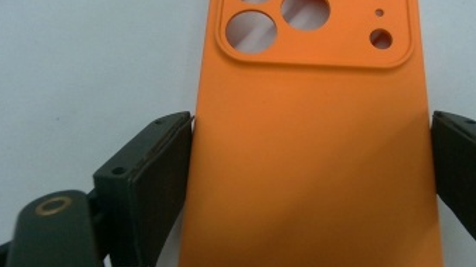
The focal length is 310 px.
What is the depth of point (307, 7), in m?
0.108
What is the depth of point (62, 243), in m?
0.048
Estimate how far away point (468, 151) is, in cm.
7.2
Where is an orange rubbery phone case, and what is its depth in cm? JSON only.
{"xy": [310, 201], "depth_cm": 8.1}
